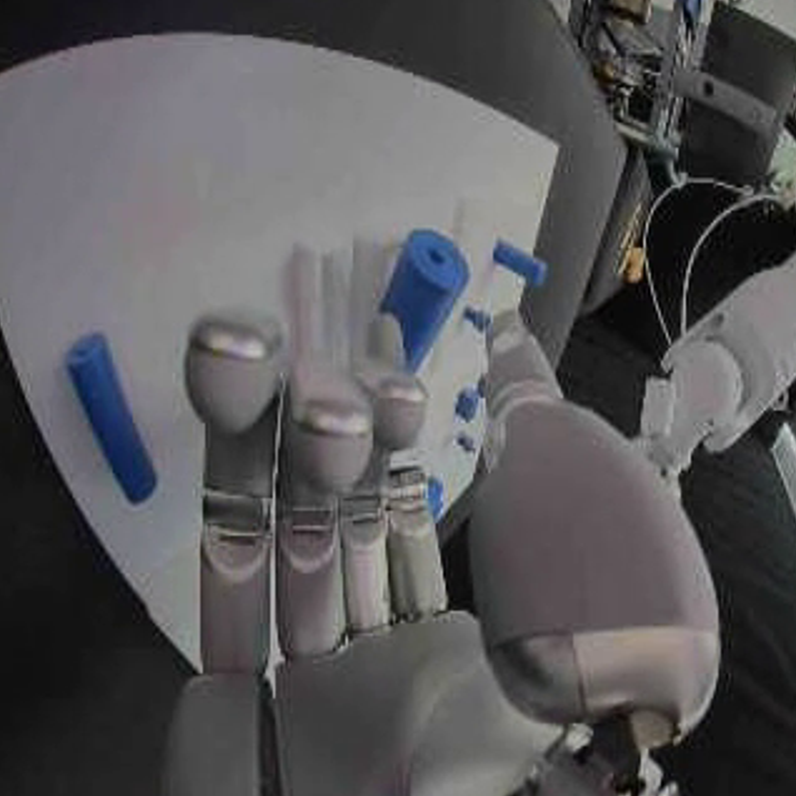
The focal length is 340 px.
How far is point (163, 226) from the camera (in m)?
0.079
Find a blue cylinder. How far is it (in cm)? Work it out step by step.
Pixel: (419, 294)
Edge pixels: (388, 283), (451, 314)
Apparent size = √((451 - 388)² + (314 - 283)²) = 70 px
Real size ≈ 3.3 cm
Distance = focal length · real size / apparent size = 340 · 3.3 / 70 = 16.0 cm
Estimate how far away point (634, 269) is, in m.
1.712
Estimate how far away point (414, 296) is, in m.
0.152
